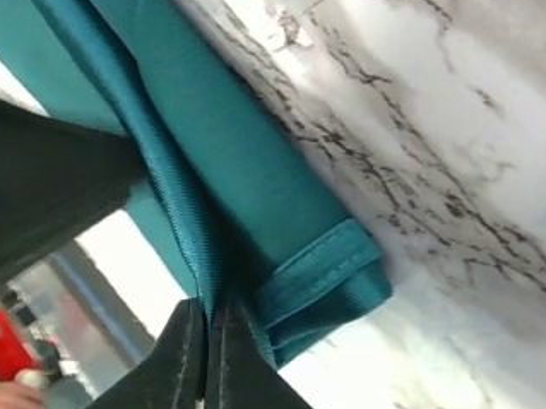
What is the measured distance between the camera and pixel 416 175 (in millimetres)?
114

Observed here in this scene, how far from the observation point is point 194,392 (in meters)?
0.092

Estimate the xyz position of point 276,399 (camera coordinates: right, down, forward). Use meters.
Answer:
(0.000, 0.026, 0.089)

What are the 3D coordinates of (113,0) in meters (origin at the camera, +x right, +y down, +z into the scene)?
(-0.035, -0.044, 0.145)

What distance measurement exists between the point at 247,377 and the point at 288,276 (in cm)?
4.1

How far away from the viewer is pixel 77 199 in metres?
0.138

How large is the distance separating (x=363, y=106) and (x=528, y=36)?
3.5 centimetres

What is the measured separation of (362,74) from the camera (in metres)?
0.110

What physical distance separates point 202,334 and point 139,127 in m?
0.048

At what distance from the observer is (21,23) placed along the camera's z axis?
0.642 ft

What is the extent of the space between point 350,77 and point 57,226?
0.066 metres

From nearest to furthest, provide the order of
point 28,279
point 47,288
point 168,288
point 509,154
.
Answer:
point 509,154 → point 168,288 → point 47,288 → point 28,279

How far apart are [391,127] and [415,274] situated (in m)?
0.033

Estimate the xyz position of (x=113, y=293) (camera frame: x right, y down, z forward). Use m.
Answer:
(-0.095, 0.053, 0.393)

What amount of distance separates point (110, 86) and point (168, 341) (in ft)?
0.196

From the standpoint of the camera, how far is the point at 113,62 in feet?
0.472

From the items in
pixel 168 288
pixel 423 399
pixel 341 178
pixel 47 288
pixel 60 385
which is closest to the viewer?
pixel 341 178

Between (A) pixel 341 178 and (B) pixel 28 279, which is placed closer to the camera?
(A) pixel 341 178

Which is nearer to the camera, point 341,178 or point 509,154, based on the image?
point 509,154

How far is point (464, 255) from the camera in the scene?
116mm

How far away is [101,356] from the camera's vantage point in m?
0.582

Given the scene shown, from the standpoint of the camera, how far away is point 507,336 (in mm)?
119

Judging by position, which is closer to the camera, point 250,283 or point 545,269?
point 545,269
